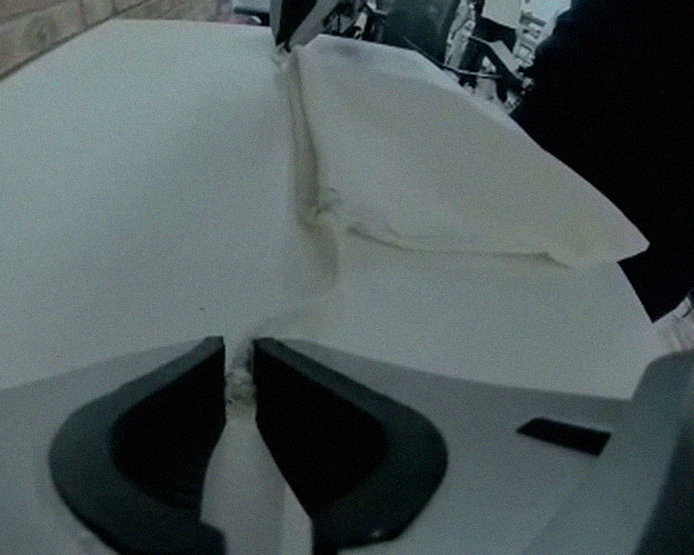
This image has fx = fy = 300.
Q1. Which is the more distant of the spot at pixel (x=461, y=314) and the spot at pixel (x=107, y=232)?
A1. the spot at pixel (x=461, y=314)

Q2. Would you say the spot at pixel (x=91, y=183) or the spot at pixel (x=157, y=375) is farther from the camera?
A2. the spot at pixel (x=91, y=183)

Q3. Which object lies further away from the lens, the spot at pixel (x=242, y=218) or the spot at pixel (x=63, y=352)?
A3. the spot at pixel (x=242, y=218)

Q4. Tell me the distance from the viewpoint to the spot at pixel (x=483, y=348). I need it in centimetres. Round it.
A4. 16 centimetres

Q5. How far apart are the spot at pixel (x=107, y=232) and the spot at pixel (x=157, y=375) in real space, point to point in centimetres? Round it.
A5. 9 centimetres

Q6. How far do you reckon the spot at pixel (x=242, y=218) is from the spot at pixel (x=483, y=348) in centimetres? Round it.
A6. 14 centimetres

